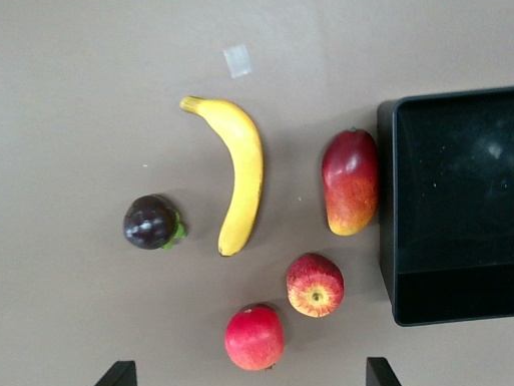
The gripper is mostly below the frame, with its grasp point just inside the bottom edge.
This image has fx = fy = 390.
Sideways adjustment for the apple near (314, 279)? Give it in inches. 2 to the right
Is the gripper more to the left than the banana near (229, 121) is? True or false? false
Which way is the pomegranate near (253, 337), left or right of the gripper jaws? left
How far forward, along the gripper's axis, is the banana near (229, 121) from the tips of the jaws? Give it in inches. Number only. 11
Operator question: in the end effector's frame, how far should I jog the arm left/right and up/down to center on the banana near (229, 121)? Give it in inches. 2 to the left; 6 up
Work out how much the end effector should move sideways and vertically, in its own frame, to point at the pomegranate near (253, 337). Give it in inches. 1 to the left; 4 down
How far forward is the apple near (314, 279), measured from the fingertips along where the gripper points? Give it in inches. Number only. 11
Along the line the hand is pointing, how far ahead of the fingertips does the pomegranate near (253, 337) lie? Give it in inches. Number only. 12
